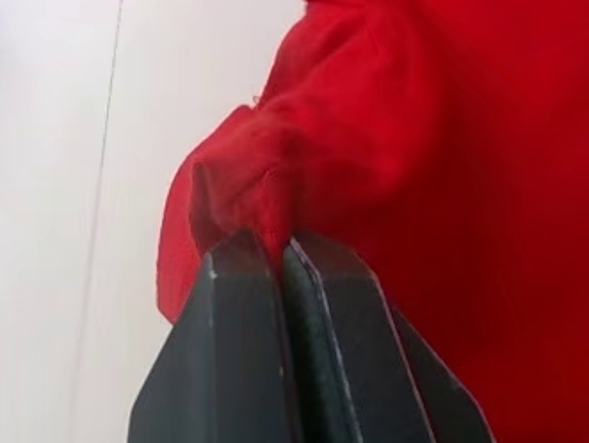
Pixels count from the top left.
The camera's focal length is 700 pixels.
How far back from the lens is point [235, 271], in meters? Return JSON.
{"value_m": 0.077}
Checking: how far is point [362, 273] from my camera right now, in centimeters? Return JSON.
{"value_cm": 7.8}
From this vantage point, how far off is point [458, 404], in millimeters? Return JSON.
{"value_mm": 69}
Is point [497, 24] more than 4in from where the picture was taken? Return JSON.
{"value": true}
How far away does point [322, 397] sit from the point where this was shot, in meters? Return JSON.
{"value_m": 0.067}
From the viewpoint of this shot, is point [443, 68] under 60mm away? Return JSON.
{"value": false}
